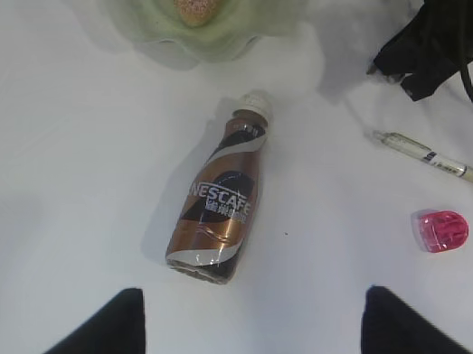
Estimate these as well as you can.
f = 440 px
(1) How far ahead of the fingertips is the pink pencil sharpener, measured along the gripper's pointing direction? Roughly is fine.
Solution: 11 inches
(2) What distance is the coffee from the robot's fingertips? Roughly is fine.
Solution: 9 inches
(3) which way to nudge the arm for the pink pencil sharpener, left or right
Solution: right
